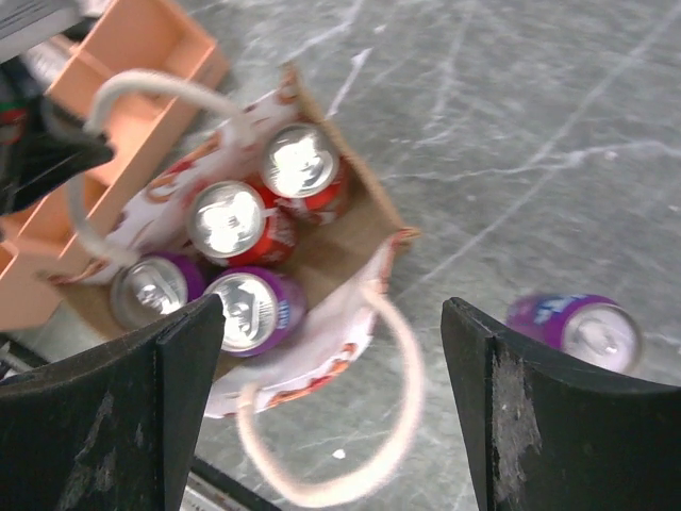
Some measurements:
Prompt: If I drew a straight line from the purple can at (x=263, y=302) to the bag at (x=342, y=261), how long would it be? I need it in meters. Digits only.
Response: 0.128

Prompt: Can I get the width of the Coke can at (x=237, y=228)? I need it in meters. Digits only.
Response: 0.060

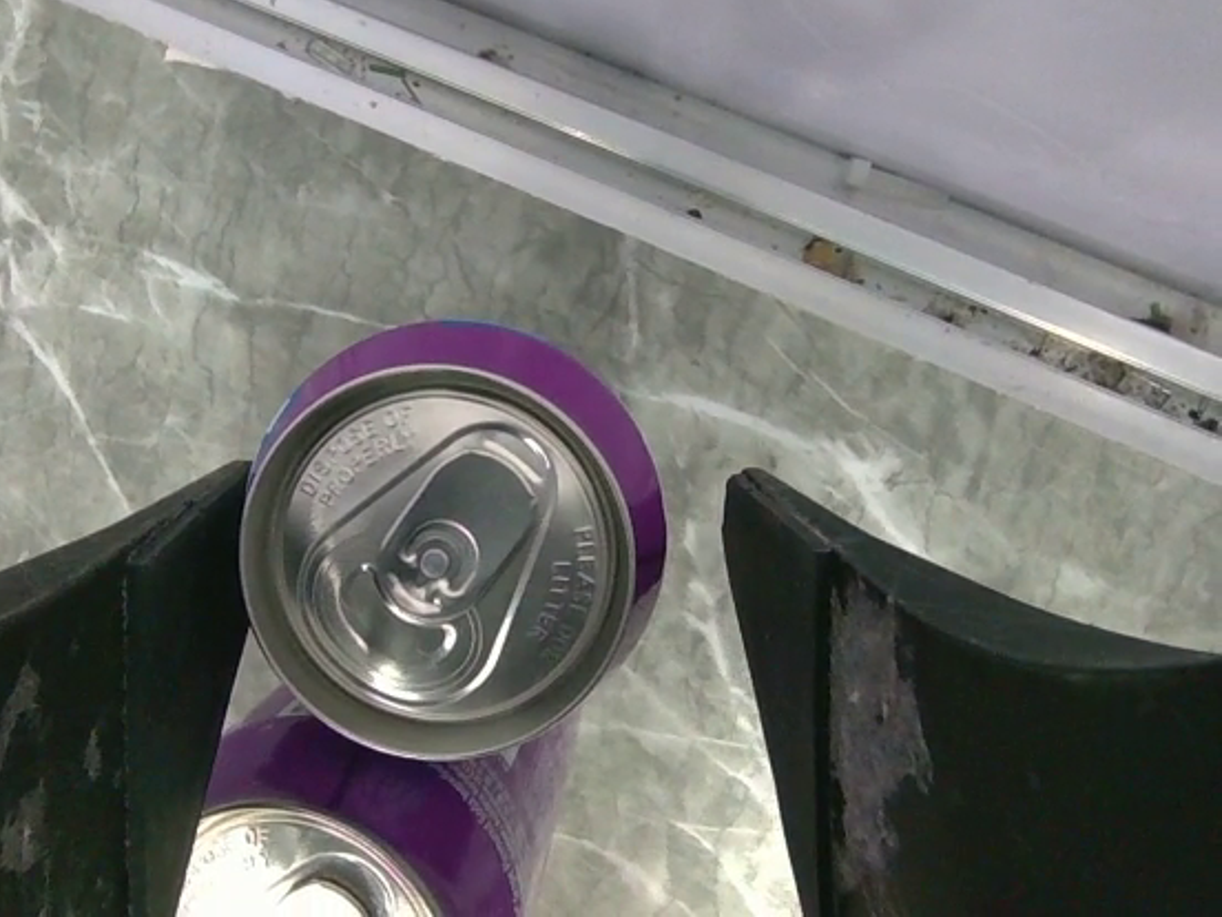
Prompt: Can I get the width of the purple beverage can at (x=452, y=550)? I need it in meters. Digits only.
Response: 0.062

